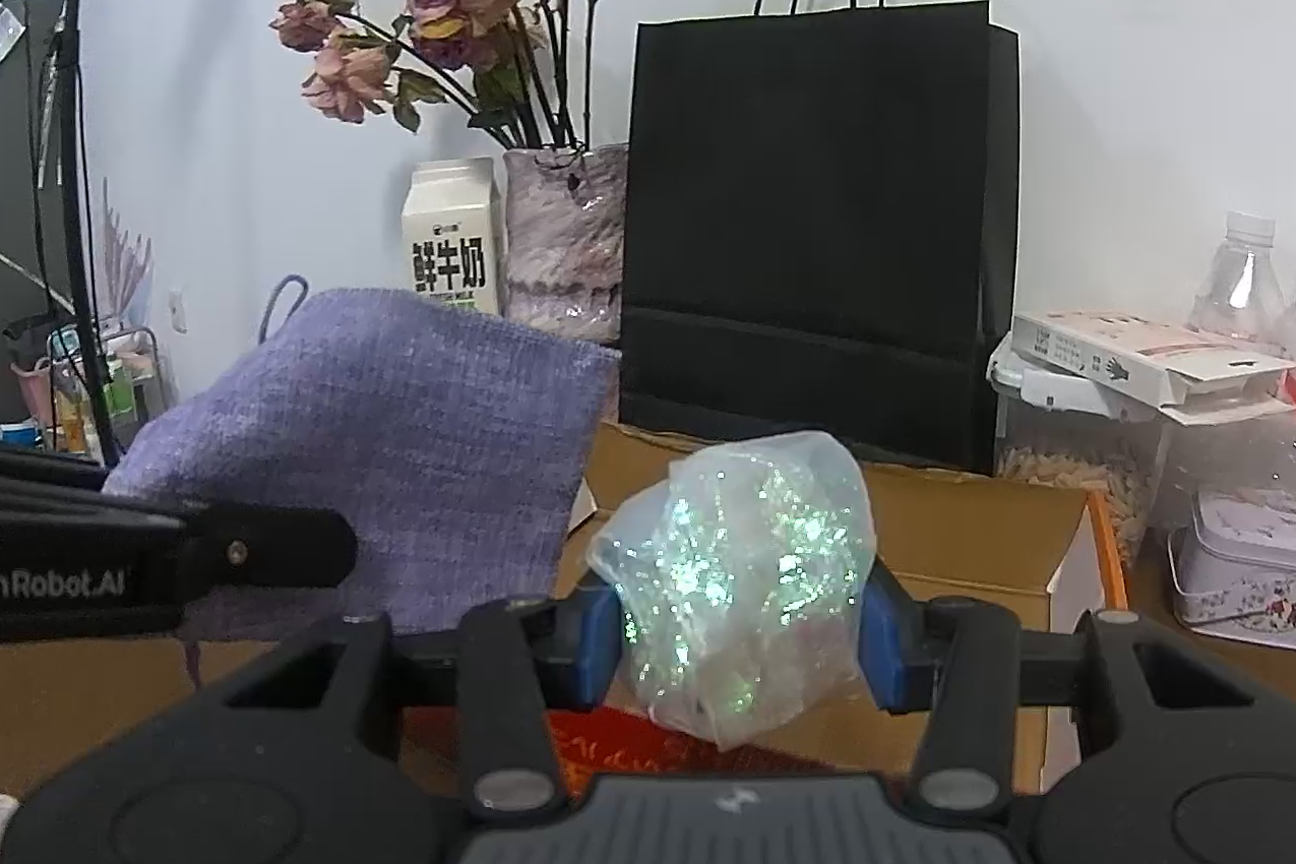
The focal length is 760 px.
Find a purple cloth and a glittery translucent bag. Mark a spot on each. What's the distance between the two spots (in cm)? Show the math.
Purple cloth: pixel (441, 429), depth ~ 18.9 cm
Glittery translucent bag: pixel (740, 562), depth ~ 12.4 cm
Gap across the image ~ 8.1 cm
Depth gap = 18.9 - 12.4 = 6.5 cm
Total distance = sqrt(gap across the image**2 + depth gap**2) = sqrt(8.1**2 + 6.5**2) = 10.4 cm
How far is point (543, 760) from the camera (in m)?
0.06
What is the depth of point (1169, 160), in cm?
42.1
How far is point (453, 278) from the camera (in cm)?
55.3
